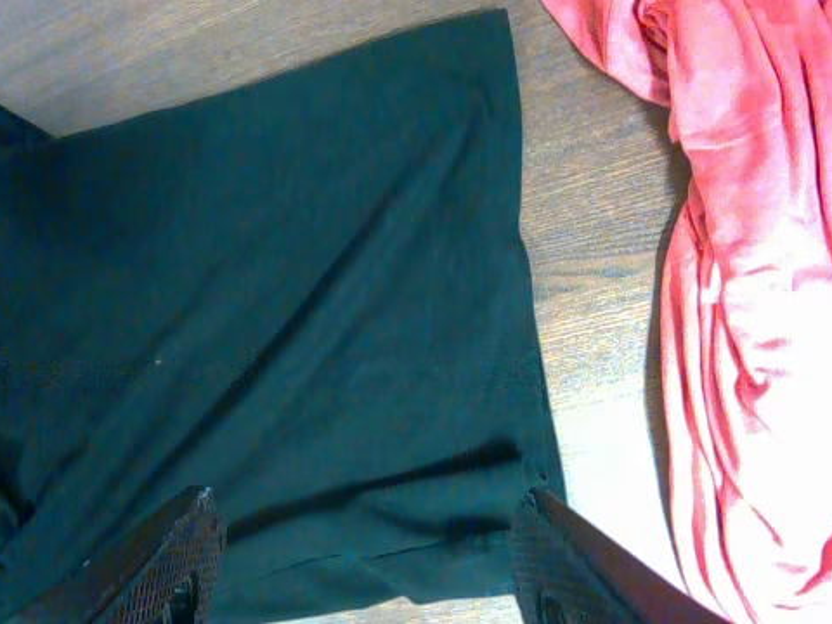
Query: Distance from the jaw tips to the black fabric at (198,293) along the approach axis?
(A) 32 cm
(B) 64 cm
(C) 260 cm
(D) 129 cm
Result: A
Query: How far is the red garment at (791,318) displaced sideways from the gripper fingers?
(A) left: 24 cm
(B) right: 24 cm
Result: B
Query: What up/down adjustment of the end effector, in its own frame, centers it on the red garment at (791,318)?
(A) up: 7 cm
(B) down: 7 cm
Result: B
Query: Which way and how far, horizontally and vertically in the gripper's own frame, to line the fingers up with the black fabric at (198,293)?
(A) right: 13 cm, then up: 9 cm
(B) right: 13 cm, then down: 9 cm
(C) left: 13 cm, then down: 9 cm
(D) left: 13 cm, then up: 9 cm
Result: C
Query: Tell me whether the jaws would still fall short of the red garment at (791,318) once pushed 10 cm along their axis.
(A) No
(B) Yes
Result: B
